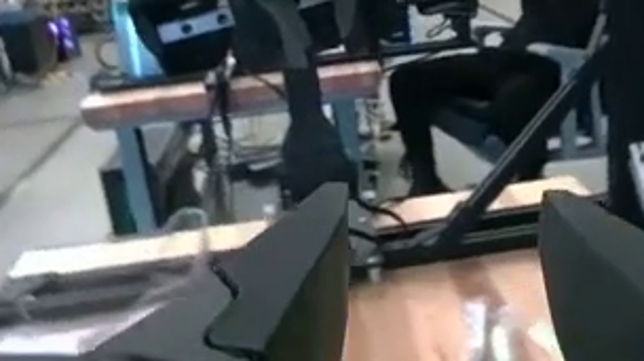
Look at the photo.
[request] What distance is point (22, 11) from the camera at (m)? Format: JSON
[reply] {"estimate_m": 5.69}
[request] Can you tell how far point (552, 260) is from the camera (m)? Format: JSON
[reply] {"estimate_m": 0.10}
[request] What's the depth of point (264, 172) in this frame (m)? Format: JSON
[reply] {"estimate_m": 2.75}
[request] How distant is point (436, 161) from point (307, 55) (m)? Format: JSON
[reply] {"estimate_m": 2.29}
[request] Is point (436, 161) less than 2 m out from the lens? Format: JSON
[reply] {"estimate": false}
